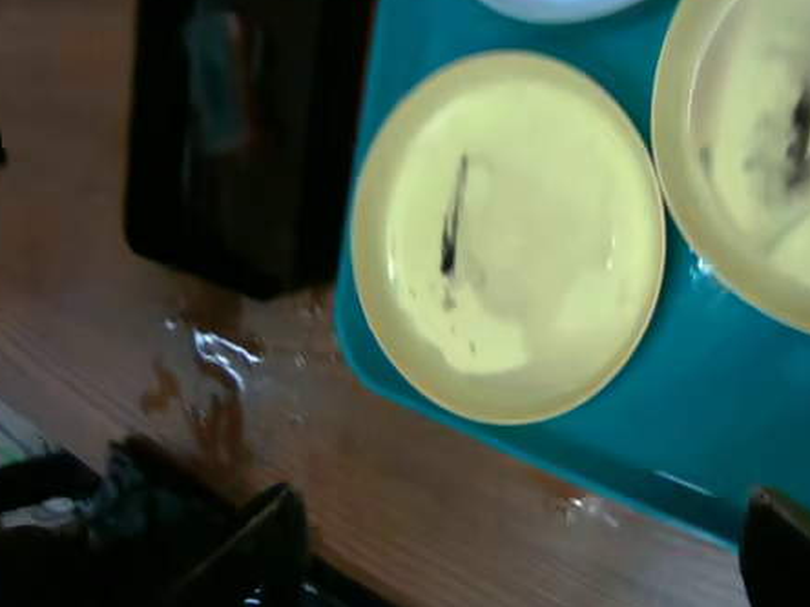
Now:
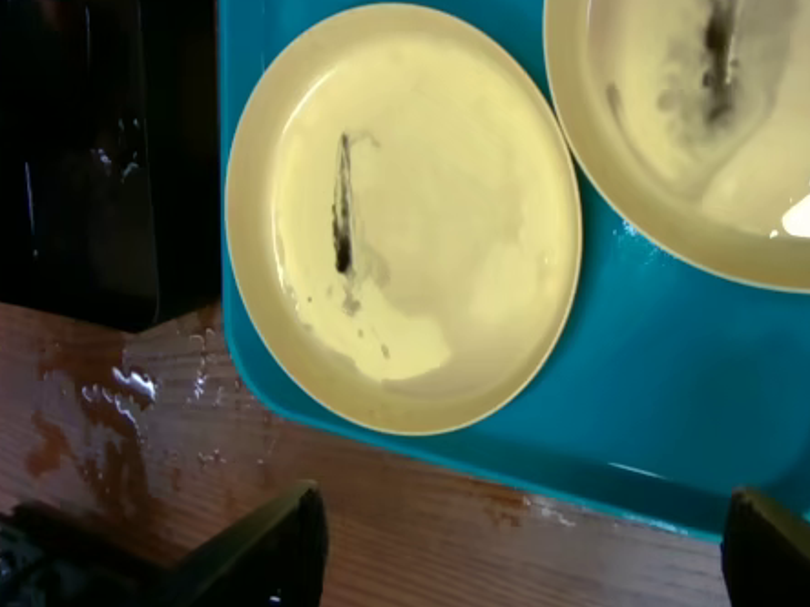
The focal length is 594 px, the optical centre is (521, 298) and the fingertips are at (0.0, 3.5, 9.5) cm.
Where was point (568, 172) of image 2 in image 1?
[657, 213]
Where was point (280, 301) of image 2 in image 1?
[387, 290]
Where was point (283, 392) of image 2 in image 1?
[378, 369]
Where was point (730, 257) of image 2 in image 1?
[791, 305]
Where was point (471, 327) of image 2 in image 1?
[552, 336]
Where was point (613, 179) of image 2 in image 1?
[697, 224]
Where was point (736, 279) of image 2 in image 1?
[792, 325]
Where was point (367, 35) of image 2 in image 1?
[498, 75]
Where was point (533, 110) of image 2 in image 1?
[634, 158]
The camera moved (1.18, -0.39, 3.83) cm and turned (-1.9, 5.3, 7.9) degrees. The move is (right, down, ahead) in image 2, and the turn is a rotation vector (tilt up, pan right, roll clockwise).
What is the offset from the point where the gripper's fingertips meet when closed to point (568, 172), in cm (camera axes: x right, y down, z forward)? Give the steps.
Match in image 1: (657, 213)
Lens distortion: small
With the camera's turn undone = (657, 213) rotated by (1.9, -5.3, -7.9) degrees = (587, 180)
Disparity in x = 587 - 568 = 19 px
Pixels from centre = 587 - 521 = 66 px
Depth = (focal length * move right - pixels from centre * move ahead) / disparity = (594 * 1.18 - 66 * 3.83) / 19 = (700.92 - 252.78) / 19 = 448.14 / 19 = 23.6 cm
Right of the camera = (x - centre x) * depth / focal length = (568 - 521) * 23.6 / 594 = 1.9 cm
Down from the camera = (y - centre y) * depth / focal length = (172 - 298) * 23.6 / 594 = -5.0 cm
Offset = (right, down, depth) - fingertips = (1.9, -5.0, 23.6) - (0.0, 3.5, 9.5) = (1.9, -8.5, 14.1) cm
Between the fingers? no
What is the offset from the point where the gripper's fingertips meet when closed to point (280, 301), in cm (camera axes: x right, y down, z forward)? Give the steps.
Match in image 1: (387, 290)
Lens distortion: small
With the camera's turn undone = (387, 290) rotated by (1.9, -5.3, -7.9) degrees = (327, 293)
Disparity in x = 327 - 280 = 47 px
Pixels from centre = 327 - 521 = -194 px
Depth = (focal length * move right - pixels from centre * move ahead) / disparity = (594 * 1.18 - (-194) * 3.83) / 47 = (700.92 - (-743.02)) / 47 = 1443.94 / 47 = 30.7 cm
Right of the camera = (x - centre x) * depth / focal length = (280 - 521) * 30.7 / 594 = -12.5 cm
Down from the camera = (y - centre y) * depth / focal length = (301 - 298) * 30.7 / 594 = 0.2 cm
Offset = (right, down, depth) - fingertips = (-12.5, 0.2, 30.7) - (0.0, 3.5, 9.5) = (-12.5, -3.3, 21.2) cm
Between the fingers? no
